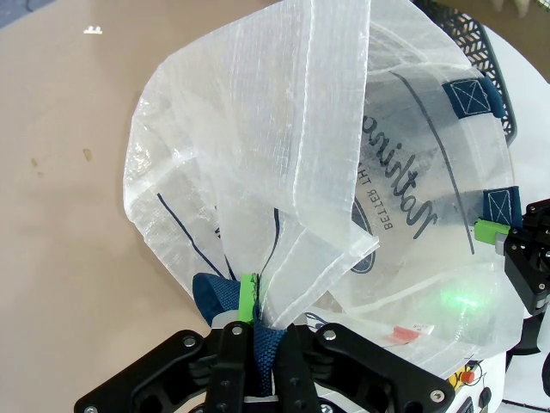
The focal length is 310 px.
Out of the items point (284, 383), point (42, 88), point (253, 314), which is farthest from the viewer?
point (42, 88)

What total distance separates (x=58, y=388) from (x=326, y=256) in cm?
34.1

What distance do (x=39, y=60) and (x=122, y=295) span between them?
0.876ft

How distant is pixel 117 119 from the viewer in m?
0.271

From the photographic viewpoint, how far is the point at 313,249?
114 millimetres

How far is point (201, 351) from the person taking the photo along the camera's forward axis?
98 millimetres

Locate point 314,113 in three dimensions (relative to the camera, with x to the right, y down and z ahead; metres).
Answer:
(0.011, -0.036, 0.099)

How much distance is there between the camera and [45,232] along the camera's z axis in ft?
0.796

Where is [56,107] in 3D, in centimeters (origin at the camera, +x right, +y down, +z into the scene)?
(-22.5, -11.5, 23.8)

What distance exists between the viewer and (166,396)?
89 mm

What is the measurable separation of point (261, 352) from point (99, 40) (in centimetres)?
33.7

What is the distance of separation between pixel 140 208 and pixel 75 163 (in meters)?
0.084

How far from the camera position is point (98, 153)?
0.869 feet

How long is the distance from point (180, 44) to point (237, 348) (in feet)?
1.057

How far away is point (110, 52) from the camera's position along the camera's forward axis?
258mm

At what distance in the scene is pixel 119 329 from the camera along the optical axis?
281 millimetres

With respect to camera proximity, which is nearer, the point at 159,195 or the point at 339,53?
the point at 339,53

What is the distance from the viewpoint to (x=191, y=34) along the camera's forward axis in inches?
11.60

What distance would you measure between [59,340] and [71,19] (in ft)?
1.131

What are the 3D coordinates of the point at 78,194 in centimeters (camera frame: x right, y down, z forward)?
(-19.8, -2.7, 25.8)

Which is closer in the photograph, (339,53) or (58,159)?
(339,53)

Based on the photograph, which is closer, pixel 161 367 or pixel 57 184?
pixel 161 367

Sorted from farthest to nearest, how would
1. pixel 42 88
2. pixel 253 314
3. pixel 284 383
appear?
pixel 42 88
pixel 253 314
pixel 284 383
